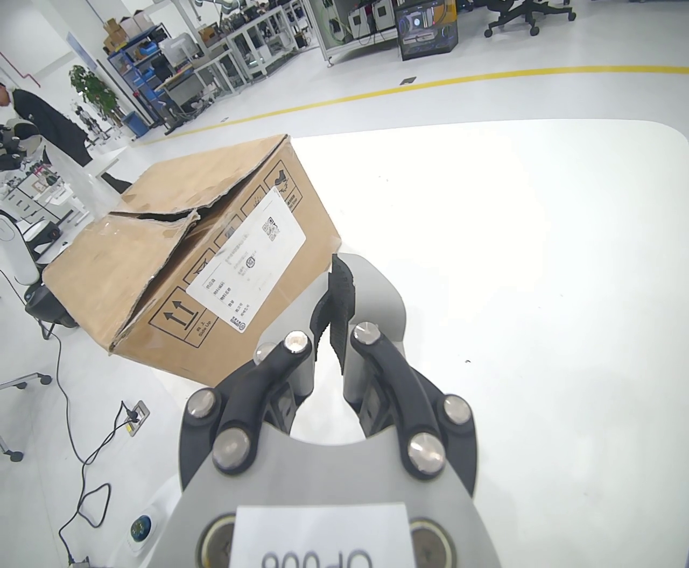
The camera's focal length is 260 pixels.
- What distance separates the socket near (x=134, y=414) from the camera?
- 111.2 centimetres
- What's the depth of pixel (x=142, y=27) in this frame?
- 407.3 centimetres
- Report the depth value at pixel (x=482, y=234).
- 29.3 centimetres
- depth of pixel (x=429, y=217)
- 34.0 centimetres
